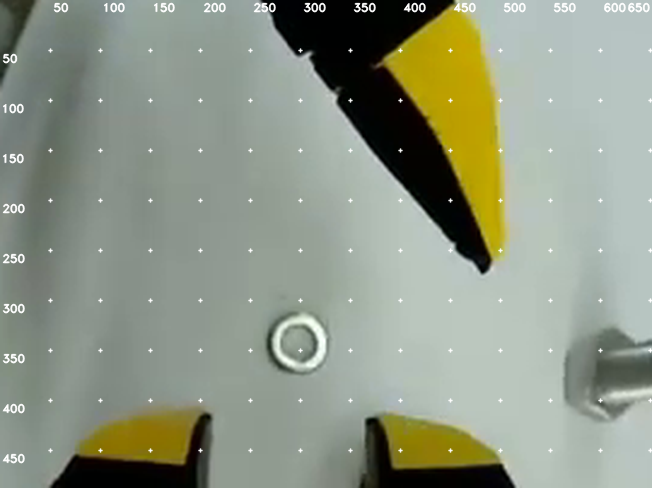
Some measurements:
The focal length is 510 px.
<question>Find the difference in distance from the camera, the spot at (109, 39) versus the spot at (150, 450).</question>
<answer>by 9.6 cm</answer>
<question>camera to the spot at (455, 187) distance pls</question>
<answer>9.0 cm, roughly.</answer>
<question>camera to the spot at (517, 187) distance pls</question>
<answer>Looks like 18.1 cm.</answer>
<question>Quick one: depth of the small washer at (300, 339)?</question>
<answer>Its depth is about 15.9 cm.</answer>
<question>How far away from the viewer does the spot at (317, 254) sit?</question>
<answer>Depth: 16.7 cm.</answer>
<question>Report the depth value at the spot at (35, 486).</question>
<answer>The camera is 13.6 cm from the spot at (35, 486).</answer>
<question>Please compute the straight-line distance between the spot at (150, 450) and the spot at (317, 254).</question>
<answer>About 9.3 cm.</answer>
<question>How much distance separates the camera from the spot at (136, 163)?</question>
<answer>Its depth is about 16.9 cm.</answer>
